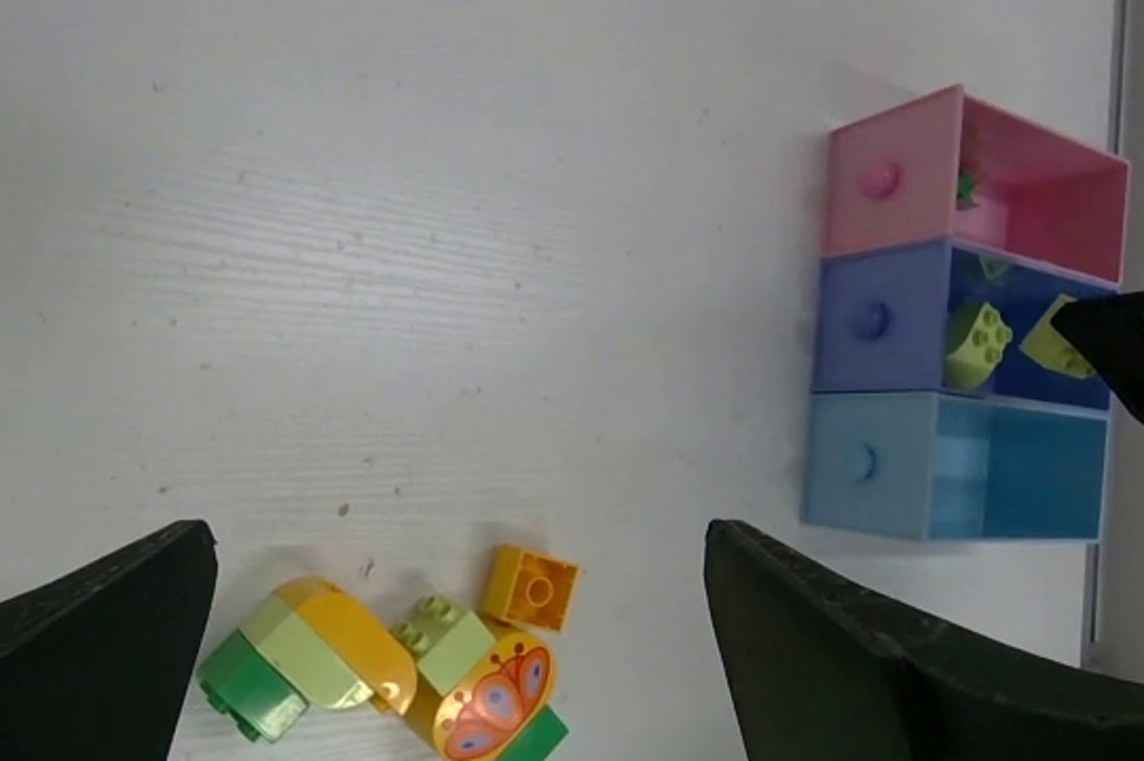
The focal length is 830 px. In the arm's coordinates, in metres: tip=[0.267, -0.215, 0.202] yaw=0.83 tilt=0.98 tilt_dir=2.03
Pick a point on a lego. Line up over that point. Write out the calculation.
Lego: at (529, 590)
Spot straight below the gripper: (240, 491)
Gap right in the image ≈ 0.125 m
Gap up in the image ≈ -0.049 m
Image right, in the arm's axes = (cos(yaw), sin(yaw)) = (cos(0.83), sin(0.83)) = (0.675, 0.738)
Image up, in the arm's axes = (-sin(yaw), cos(yaw)) = (-0.738, 0.675)
Move = gap right * image right + gap up * image up = 0.125 * (0.675, 0.738) + (-0.049) * (-0.738, 0.675) = (0.121, 0.059) m
Target = tip + move = (0.267, -0.215) + (0.121, 0.059) = (0.388, -0.156) m
Length of the move = sqrt(0.121^2 + 0.059^2) = 0.135 m
Lined up already (within 0.02 m)? 0.135 >= 0.02, so no
